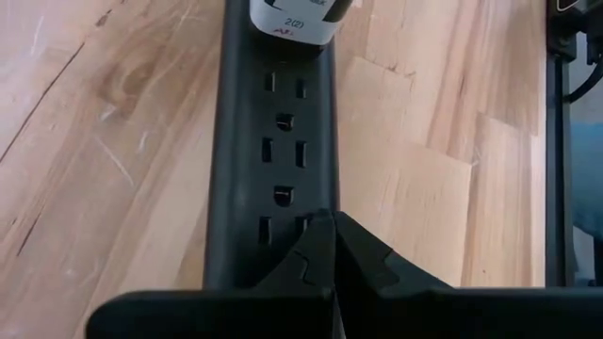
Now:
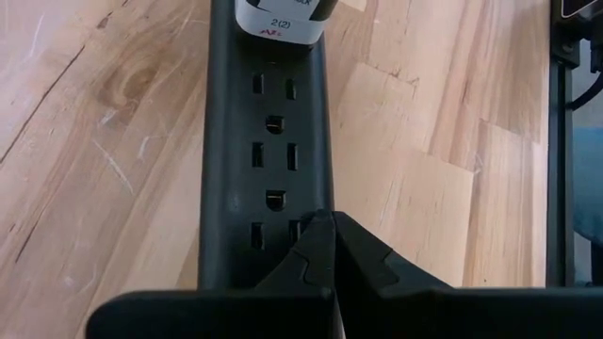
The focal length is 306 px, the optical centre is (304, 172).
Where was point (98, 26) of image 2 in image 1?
[97, 24]
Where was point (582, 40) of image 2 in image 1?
[579, 33]
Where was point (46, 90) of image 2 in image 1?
[47, 87]
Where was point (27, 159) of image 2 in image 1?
[29, 154]
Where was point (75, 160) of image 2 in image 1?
[76, 155]
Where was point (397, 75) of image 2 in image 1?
[394, 69]
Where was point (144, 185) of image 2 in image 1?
[144, 179]
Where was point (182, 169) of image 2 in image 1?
[181, 163]
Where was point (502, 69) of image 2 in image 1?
[499, 62]
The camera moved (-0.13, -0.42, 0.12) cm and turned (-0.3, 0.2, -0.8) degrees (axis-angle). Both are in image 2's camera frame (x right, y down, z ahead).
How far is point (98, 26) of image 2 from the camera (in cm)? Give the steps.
Same point in image 1: (97, 24)
Lens distortion: small
Corrected for the turn = (97, 24) rotated by (0.3, -0.2, 0.8) degrees = (97, 19)
Disparity in y = 19 − 26 = -7 px, too small to triangulate
Depth by eye ≈ 13.9 cm
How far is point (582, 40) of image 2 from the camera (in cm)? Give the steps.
Same point in image 1: (579, 33)
Lens distortion: small
Corrected for the turn = (579, 33) rotated by (0.3, -0.2, 0.8) degrees = (580, 35)
Disparity in y = 35 − 40 = -5 px, too small to triangulate
Depth by eye ≈ 22.0 cm
